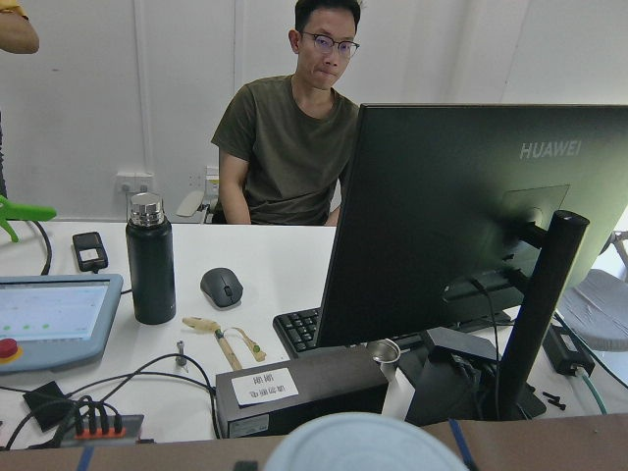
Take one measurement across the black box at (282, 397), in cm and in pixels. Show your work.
True size ~ 23.1 cm
Edge pixels: (216, 411), (384, 377)
Size in pixels = sqrt((384 - 216)**2 + (411 - 377)**2) = 171 px
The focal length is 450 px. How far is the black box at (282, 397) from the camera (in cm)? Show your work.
Depth = focal length * true size / size in pixels = 450 * 23.1 / 171 = 60.8 cm
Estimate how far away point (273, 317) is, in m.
0.832
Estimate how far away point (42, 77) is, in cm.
199.0
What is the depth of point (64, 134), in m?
2.126
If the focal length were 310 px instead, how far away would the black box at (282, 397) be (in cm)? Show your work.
Depth = focal length * true size / size in pixels = 310 * 23.1 / 171 = 41.9 cm
